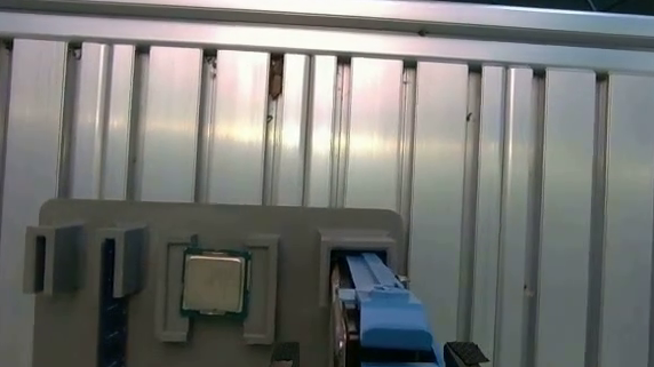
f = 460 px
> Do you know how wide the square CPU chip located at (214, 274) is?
0.035 m.
